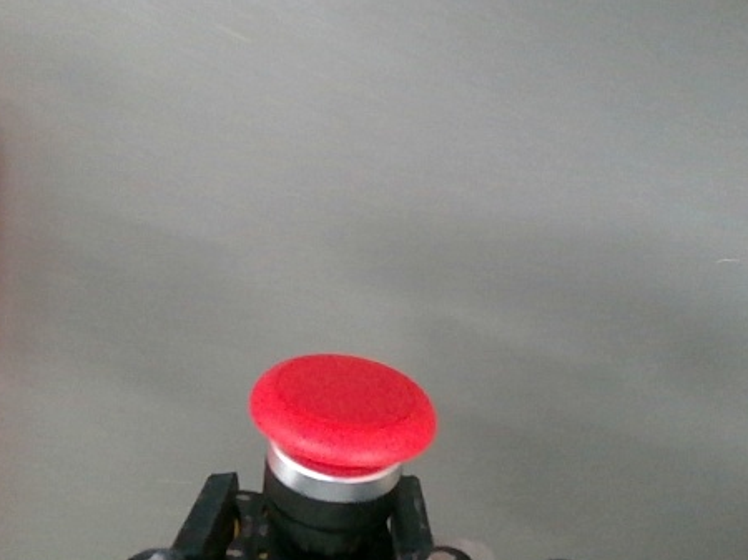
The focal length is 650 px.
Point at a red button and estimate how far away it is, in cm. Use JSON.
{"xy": [344, 414], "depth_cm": 12.3}
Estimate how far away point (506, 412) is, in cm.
30.0
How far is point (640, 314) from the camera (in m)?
0.277
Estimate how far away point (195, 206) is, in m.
0.290
